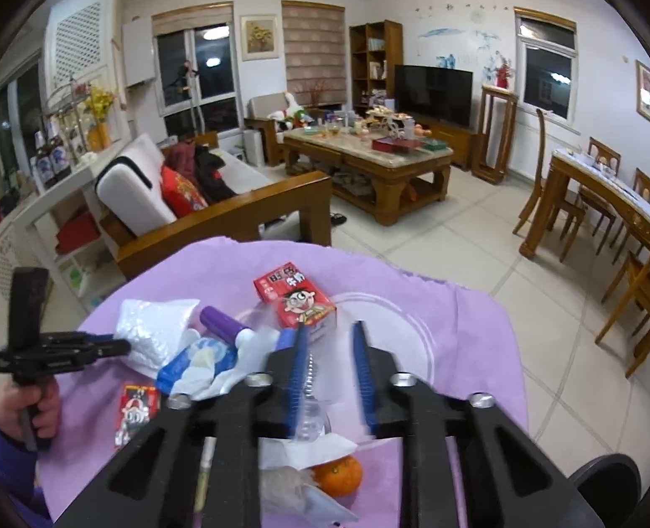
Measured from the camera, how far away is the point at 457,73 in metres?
2.253

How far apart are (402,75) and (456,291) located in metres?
3.884

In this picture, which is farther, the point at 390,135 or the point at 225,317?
the point at 390,135

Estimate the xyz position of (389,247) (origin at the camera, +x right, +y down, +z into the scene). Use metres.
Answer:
(0.413, -0.104, 1.623)

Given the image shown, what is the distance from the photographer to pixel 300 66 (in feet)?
10.071

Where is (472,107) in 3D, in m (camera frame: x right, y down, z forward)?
(1.855, -1.999, 2.447)

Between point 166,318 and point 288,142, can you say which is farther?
point 288,142

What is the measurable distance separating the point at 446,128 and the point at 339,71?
83.52 inches

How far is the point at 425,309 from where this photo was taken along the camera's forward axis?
27.3 centimetres

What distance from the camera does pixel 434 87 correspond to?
2598mm

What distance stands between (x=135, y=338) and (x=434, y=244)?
1.707m

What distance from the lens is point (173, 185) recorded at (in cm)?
93.4

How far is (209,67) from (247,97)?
0.728 m

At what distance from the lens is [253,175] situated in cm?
162.9

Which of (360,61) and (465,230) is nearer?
(465,230)

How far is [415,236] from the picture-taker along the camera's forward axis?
67.19 inches

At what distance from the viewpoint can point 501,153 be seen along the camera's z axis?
7.675ft

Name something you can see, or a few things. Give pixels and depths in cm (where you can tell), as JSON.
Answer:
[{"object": "carton", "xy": [299, 304], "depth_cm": 24.4}, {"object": "small red box", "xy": [136, 408]}, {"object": "mailer", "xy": [153, 324], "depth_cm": 22.4}, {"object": "tissue", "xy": [320, 448]}]
